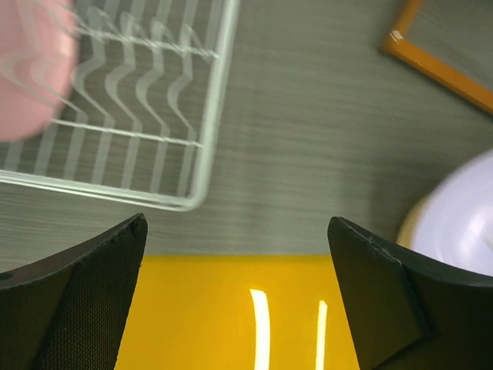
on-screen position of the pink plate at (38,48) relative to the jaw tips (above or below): above
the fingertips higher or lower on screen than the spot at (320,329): higher
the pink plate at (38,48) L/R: left
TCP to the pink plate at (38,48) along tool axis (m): 0.220
